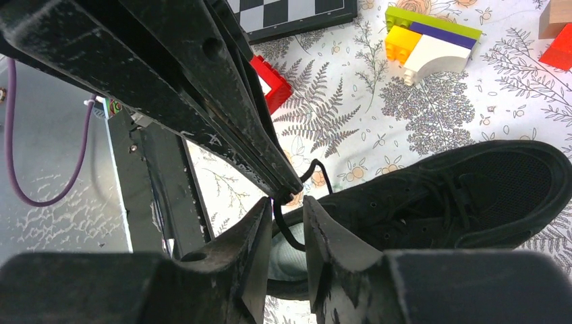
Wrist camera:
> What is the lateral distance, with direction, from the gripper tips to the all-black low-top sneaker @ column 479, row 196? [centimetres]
It comes to 14 centimetres right.
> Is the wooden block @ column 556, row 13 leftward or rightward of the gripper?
Hmm, right.
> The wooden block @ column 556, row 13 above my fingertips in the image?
Yes.
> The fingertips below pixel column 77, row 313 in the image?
No.
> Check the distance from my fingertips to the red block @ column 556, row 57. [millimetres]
Around 291 millimetres, I'd say.
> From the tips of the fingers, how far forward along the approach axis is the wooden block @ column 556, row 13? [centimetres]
Approx. 19 centimetres.
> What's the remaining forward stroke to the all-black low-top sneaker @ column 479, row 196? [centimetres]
Approx. 4 centimetres.
